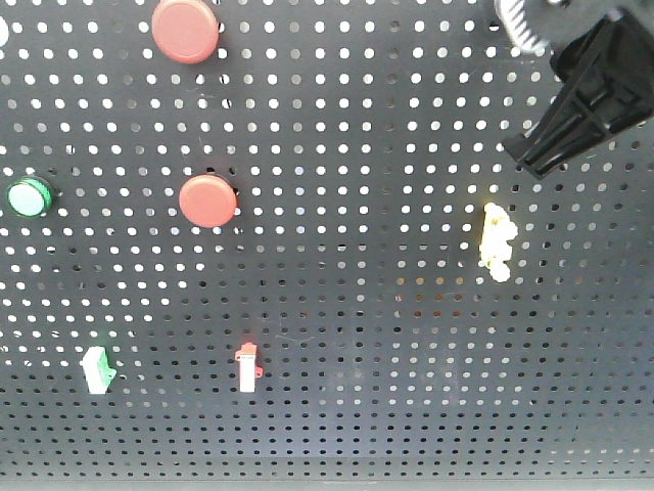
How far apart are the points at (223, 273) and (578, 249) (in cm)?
28.0
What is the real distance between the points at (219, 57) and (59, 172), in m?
0.14
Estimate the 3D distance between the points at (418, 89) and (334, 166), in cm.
7.7
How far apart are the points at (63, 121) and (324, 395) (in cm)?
30.4
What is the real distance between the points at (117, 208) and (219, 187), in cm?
8.8
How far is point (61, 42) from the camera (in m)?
0.32
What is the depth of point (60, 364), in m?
0.44
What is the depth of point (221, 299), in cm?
40.7
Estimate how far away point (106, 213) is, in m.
0.37
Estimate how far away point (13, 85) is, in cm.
33.1
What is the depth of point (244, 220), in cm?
37.8
